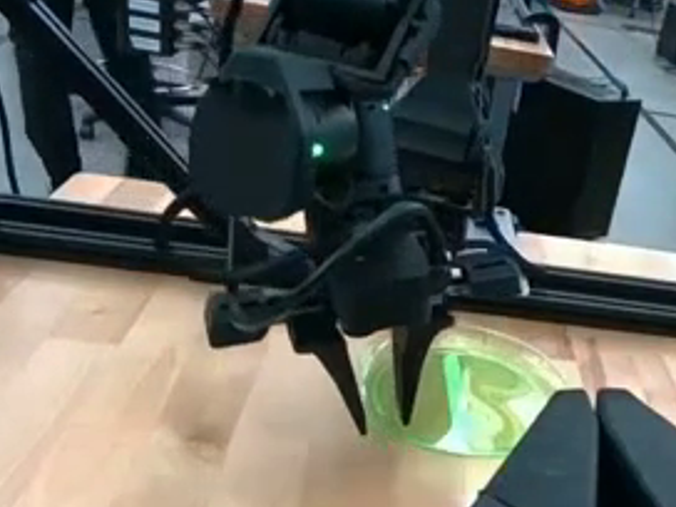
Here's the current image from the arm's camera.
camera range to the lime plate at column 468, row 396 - 21.7 inches
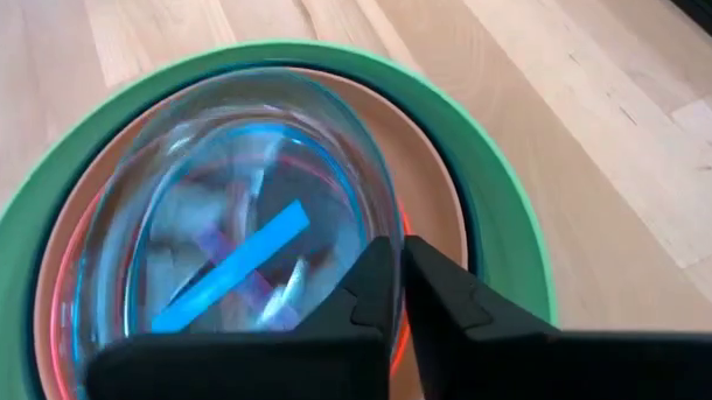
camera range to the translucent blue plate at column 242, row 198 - 6.8 inches
